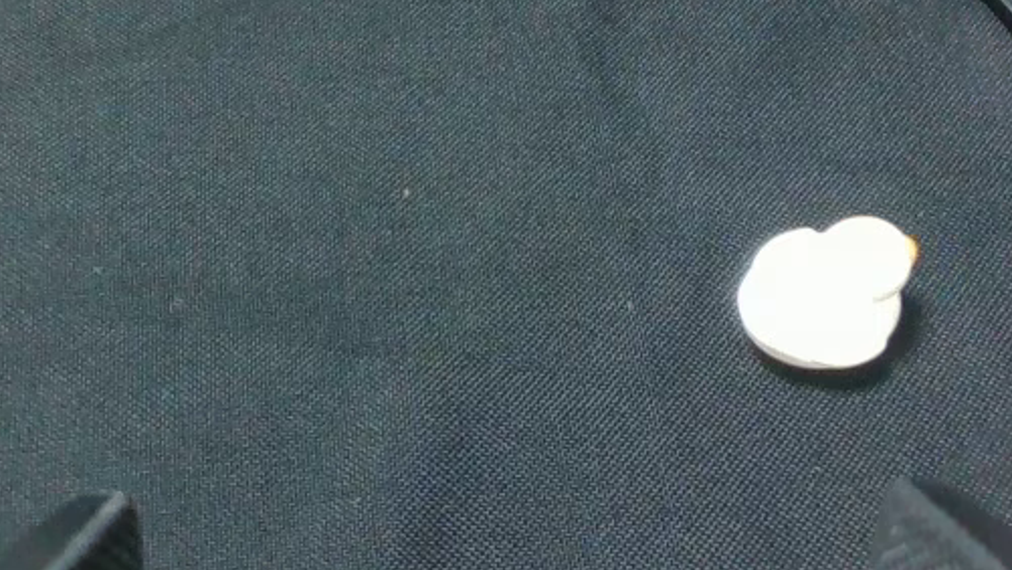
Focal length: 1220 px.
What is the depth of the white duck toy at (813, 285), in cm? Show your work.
Actual span ≈ 4.3 cm
Opposite edges: (752, 267), (899, 311)
Span in pixels = √((899 − 752)² + (311 − 267)²) = 153 px
Depth = focal length × actual span / span in pixels = 1220 × 4.3 / 153 = 34.3 cm
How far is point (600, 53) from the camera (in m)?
0.438
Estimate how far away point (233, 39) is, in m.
0.439
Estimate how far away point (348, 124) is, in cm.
42.2
